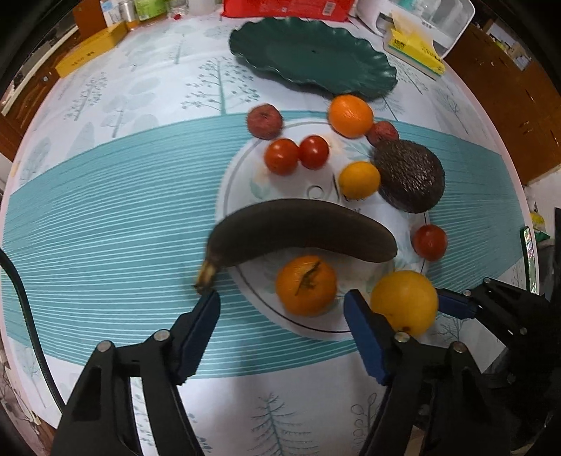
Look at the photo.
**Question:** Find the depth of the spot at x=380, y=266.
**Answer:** 165 millimetres

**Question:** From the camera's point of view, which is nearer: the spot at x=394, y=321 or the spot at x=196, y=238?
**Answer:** the spot at x=394, y=321

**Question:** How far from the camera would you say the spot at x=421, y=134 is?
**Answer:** 214 millimetres

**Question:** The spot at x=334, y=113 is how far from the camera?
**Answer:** 168 millimetres

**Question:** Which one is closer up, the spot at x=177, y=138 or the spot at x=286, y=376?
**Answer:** the spot at x=286, y=376

